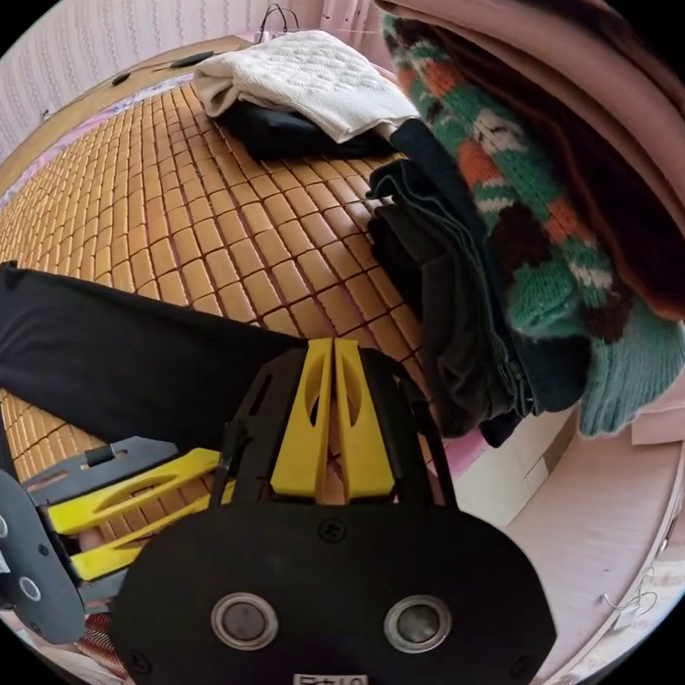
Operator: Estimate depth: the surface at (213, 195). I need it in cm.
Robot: 20.9
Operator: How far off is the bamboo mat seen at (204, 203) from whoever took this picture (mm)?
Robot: 204
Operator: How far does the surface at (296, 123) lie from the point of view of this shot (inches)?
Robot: 7.4
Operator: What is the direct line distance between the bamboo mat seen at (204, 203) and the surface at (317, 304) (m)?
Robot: 0.171
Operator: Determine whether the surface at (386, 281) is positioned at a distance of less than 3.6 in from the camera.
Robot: no
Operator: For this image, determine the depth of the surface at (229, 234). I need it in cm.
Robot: 19.9
